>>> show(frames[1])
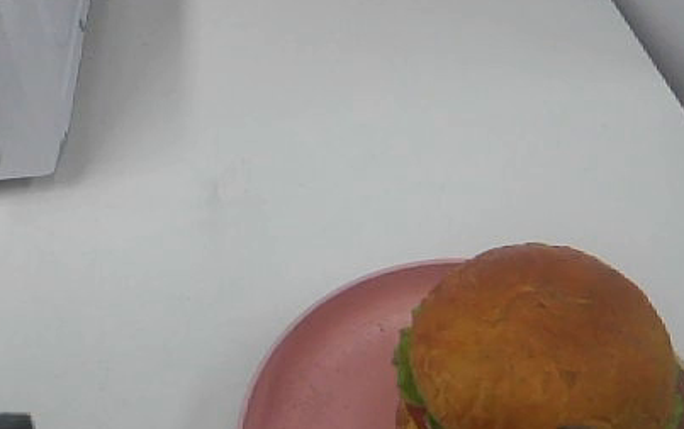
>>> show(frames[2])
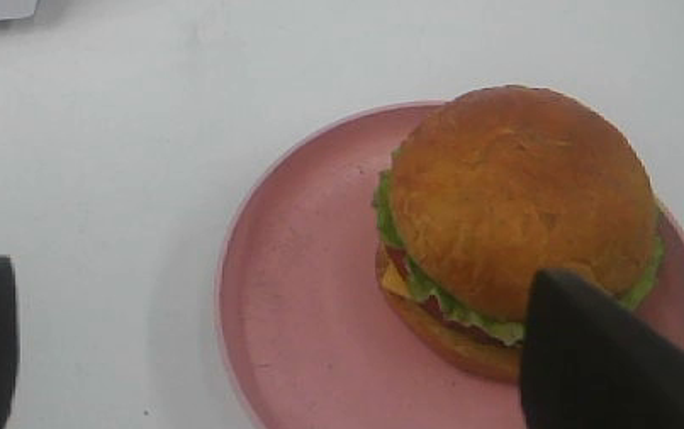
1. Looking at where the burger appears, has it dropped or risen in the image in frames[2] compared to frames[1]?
risen
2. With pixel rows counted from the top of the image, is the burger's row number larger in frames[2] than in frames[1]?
no
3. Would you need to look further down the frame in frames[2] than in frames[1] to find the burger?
no
